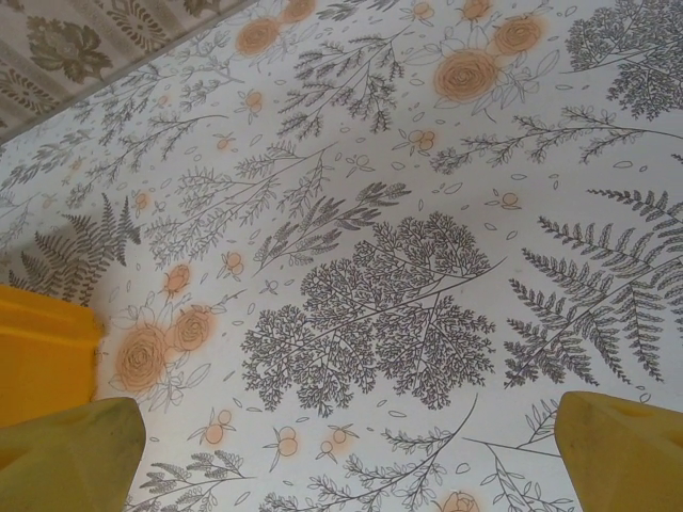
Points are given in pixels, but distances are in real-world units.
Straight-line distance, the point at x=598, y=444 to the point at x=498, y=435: 12.9cm.
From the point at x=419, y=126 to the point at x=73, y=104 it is 34.5cm.
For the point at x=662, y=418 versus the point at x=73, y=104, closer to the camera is the point at x=662, y=418.
